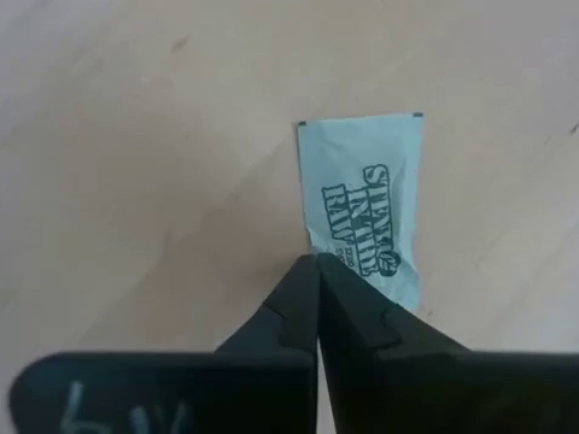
Prompt: Judging from the image, how far is the pale green sachet at column 363, row 207 from the point at column 315, row 248? Reply in plain English.
Response: Roughly 17 millimetres in a straight line.

Prompt: What distance separates the pale green sachet at column 363, row 207 from the camera? Reply in plain English.
Response: Depth: 105 millimetres.

Prompt: Tell me the distance between the camera and the point at column 384, row 22. Reply in plain English.
Response: Estimated at 97 millimetres.

Prompt: What depth does the camera see the point at column 561, row 273 at? Reply in plain English.
Response: About 137 millimetres from the camera.

Prompt: Camera distance of the point at column 34, row 327? Reply in plain English.
Response: Roughly 79 millimetres from the viewpoint.

Prompt: Depth reading at the point at column 87, row 42? Reply in plain English.
Response: 76 millimetres or so.

Prompt: How far does the point at column 315, row 248 lie from the point of view of this shot? Reply in plain English.
Response: Roughly 102 millimetres from the viewpoint.

